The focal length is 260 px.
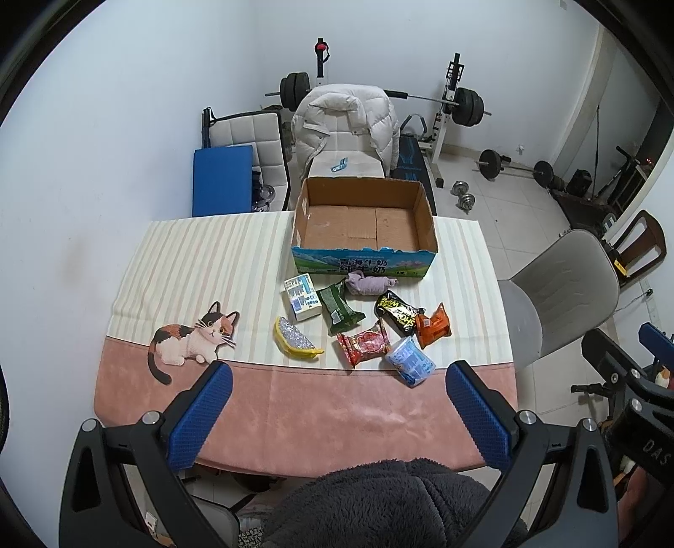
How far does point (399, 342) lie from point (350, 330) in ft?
0.385

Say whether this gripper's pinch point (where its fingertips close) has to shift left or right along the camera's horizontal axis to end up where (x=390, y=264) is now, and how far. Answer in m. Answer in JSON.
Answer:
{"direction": "right", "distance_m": 0.120}

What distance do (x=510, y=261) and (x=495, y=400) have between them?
6.588ft

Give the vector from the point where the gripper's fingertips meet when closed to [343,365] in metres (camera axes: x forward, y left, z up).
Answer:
(0.417, -0.006, -0.144)

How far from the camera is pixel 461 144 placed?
2.151 meters

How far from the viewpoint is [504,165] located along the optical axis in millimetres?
2171

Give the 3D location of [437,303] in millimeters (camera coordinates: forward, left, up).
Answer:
(621, -244, -47)

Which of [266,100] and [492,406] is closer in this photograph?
[492,406]

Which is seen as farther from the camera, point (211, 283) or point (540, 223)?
point (540, 223)

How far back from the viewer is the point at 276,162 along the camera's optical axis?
1.134 meters

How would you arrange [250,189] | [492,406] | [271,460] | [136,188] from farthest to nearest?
[250,189], [136,188], [271,460], [492,406]

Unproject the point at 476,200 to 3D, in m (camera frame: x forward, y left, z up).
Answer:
(1.956, -1.201, 0.756)

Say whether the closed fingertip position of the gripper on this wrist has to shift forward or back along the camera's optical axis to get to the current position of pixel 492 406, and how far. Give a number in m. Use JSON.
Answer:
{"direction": "back", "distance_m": 0.055}

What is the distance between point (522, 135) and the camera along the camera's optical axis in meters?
1.866

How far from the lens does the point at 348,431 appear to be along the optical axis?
47.6cm

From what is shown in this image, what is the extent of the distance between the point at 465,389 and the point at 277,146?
4.103 ft

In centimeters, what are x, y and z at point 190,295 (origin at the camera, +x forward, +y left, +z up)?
(62.3, 42.2, -2.9)

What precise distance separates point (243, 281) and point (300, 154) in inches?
43.90

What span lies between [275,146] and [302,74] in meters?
0.871

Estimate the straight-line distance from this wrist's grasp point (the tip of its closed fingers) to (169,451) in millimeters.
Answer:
96

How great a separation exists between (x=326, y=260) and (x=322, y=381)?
0.923 ft

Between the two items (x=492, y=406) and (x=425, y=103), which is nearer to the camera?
(x=492, y=406)

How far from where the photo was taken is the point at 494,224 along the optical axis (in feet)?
5.989

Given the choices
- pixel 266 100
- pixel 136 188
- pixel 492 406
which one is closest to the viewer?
pixel 492 406

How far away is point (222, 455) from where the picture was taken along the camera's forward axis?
43.4 cm

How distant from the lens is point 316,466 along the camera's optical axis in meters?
0.438

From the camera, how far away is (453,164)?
86.78 inches
